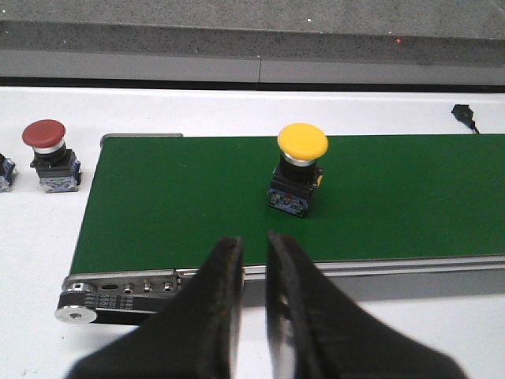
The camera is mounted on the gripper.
Operator: From where this photo was taken, how far away is the red button seen at <44, 133>?
Robot: About 37.4 cm
Operator: Not the length, the width: how wide is the yellow button seen at <302, 141>?
Robot: About 3.7 cm
Operator: how far between the red button seen at <44, 133> and the yellow button seen at <302, 141>
Robot: About 25.2 cm
Operator: Is the yellow button seen at <302, 141> nearer the camera than the green conveyor belt, or is it the reverse?
Robot: The yellow button
